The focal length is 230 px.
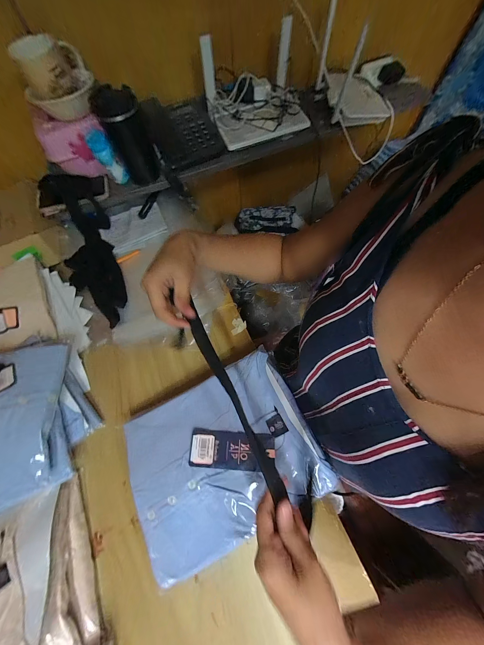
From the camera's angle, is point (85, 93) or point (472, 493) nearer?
point (472, 493)

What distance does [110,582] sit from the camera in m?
0.318

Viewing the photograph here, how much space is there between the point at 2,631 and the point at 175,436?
0.258 metres

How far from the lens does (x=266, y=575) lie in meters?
0.181

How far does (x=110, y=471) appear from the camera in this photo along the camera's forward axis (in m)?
0.379

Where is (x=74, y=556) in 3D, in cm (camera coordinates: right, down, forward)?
(-23.6, 33.1, 31.9)

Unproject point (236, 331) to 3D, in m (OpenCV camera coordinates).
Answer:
(-0.012, 0.019, 0.463)

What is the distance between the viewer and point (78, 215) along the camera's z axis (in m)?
0.523

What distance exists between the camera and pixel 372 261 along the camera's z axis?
20.0 cm

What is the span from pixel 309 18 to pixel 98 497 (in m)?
1.123

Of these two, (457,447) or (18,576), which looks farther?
(18,576)

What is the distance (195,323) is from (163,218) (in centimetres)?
43.9

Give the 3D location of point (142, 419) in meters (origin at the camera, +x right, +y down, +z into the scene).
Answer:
(-0.160, 0.157, 0.364)

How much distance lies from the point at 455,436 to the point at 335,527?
0.300 metres

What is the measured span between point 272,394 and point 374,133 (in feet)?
2.928

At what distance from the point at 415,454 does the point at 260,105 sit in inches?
31.04

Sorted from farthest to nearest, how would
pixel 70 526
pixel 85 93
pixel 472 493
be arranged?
pixel 85 93 > pixel 70 526 > pixel 472 493

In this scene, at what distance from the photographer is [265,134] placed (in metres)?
0.569

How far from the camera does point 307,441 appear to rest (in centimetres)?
31.1

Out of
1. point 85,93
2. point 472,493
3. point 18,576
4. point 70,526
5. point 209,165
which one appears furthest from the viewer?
point 209,165

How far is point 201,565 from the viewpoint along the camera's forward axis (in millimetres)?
277

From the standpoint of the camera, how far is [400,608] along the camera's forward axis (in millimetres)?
211

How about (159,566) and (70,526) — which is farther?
(70,526)
